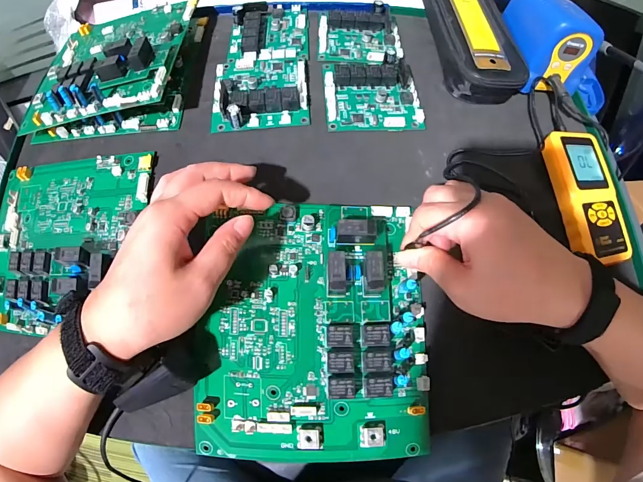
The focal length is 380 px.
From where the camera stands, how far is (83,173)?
311 millimetres

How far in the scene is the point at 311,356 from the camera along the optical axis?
0.880ft

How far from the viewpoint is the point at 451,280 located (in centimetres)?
22.9

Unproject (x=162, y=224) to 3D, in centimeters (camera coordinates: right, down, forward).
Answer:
(-9.0, -0.7, 19.8)

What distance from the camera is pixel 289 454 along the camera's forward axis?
0.795ft

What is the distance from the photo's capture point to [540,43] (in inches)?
12.17

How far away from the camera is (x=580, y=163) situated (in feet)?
0.991

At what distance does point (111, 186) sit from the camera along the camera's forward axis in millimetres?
310

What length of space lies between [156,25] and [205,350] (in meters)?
0.343

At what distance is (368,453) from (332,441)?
2.8cm

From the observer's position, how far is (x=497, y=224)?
7.84 inches

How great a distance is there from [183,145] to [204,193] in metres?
0.143

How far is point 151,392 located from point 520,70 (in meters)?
0.445

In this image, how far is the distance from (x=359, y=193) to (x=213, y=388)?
0.646ft

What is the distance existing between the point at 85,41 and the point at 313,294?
417mm

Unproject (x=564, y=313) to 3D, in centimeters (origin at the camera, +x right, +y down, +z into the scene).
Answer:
(14.4, 4.8, 18.9)

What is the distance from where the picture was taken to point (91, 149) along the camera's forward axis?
1.067ft

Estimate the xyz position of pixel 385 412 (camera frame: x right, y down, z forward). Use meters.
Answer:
(0.043, 0.128, 0.254)
